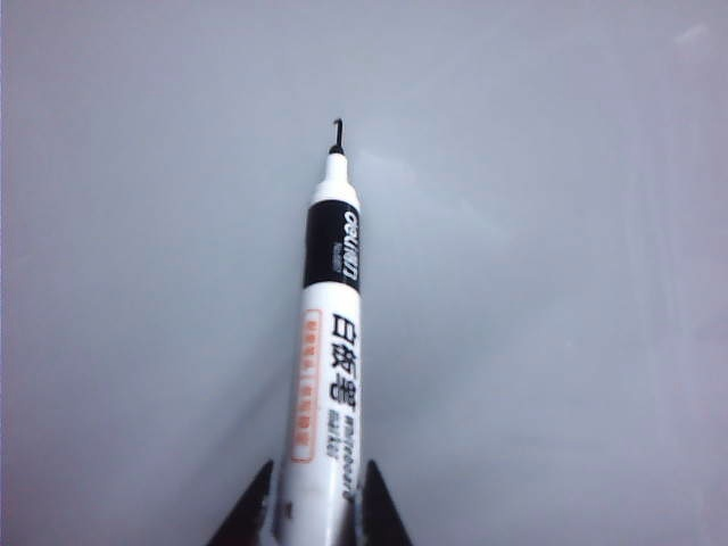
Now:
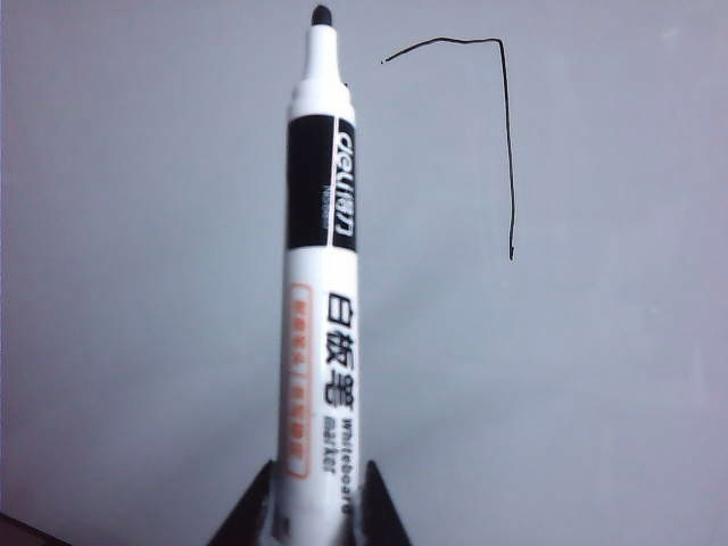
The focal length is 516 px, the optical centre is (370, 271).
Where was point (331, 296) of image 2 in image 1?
moved
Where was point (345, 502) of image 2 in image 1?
on the gripper
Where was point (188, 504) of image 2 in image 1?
out of view
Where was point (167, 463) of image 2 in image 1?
out of view
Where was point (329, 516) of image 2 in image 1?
moved
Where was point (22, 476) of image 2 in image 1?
out of view
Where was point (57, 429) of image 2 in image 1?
out of view
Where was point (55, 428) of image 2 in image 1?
out of view
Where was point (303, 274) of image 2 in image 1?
moved
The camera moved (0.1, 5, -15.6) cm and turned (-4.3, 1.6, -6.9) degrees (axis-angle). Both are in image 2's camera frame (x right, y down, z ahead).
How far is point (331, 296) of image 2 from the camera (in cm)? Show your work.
Same point in image 1: it moved, so can't triangulate
Depth ≈ 9.8 cm
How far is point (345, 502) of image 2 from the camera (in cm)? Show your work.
Same point in image 1: it moves with the camera, so can't triangulate
Depth ≈ 9.0 cm
